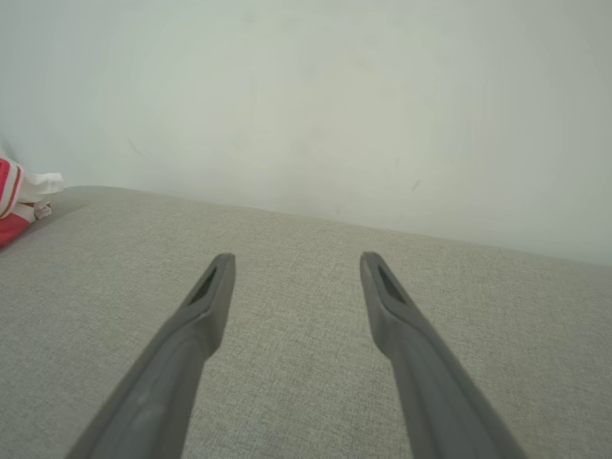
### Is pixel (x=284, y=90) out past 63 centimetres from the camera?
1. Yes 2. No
2.

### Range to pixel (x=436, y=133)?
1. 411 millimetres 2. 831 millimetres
1.

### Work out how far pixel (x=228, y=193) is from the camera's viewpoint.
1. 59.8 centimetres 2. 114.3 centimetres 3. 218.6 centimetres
1.

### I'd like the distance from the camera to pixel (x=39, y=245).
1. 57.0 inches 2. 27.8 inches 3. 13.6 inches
3.

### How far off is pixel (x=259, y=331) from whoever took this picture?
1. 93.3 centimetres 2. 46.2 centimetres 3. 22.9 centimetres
3.

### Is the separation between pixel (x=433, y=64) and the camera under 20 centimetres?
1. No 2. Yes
1.

